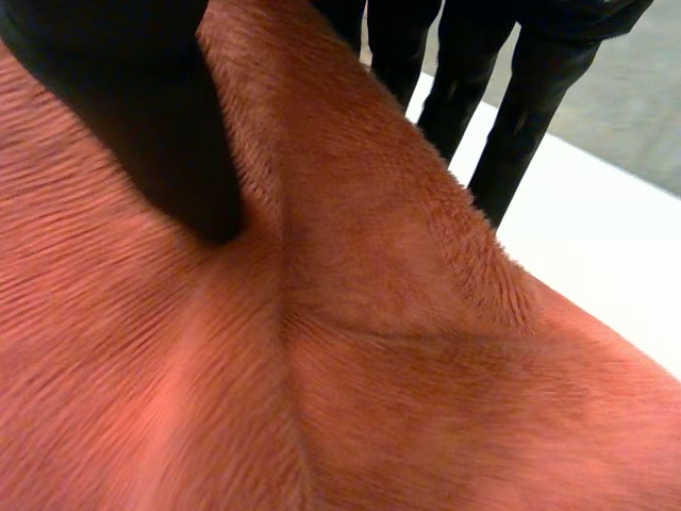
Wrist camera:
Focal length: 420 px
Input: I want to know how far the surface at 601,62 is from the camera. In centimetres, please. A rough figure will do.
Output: Approx. 49 centimetres.
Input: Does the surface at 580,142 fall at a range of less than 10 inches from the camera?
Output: No.
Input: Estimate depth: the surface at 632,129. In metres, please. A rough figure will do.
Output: Approx. 0.48 metres.
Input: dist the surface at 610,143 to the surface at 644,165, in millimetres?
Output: Approx. 47 millimetres.
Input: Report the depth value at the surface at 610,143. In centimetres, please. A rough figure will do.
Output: Approx. 50 centimetres.
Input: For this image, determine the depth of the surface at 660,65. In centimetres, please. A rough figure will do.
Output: Approx. 45 centimetres.
